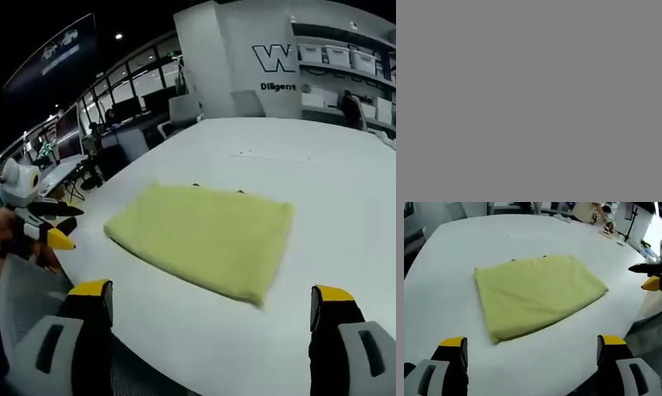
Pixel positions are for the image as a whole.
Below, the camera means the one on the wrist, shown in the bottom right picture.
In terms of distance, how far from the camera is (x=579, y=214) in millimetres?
1169

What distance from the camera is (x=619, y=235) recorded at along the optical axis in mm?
1282

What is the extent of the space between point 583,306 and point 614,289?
200 millimetres

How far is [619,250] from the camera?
0.75m

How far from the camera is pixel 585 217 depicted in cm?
116.7

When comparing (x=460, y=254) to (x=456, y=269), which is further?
(x=460, y=254)

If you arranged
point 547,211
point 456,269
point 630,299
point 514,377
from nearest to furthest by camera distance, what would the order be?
point 514,377
point 456,269
point 630,299
point 547,211

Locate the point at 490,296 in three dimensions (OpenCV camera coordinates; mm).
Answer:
(-96, -4, 251)

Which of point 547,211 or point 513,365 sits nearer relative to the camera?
point 513,365

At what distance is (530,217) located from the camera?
0.83 meters

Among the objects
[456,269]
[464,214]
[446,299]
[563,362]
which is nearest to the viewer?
[563,362]

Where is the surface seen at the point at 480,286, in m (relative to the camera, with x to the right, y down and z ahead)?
(-0.130, -0.029, 0.261)

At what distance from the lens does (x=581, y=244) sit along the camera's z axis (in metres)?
0.57

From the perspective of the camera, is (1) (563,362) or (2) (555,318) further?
(2) (555,318)

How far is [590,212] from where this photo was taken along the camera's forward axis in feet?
3.63

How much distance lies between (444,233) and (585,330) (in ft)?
2.74

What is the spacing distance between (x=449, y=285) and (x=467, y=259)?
126 millimetres

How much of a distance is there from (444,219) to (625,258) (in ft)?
8.48

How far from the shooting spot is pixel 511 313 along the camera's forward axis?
234 mm

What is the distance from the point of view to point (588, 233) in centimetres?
83.5

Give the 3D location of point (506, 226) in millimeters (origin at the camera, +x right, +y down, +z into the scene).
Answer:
(-166, -436, 585)

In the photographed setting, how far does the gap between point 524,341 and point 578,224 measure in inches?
54.51

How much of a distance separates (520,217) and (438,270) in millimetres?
819
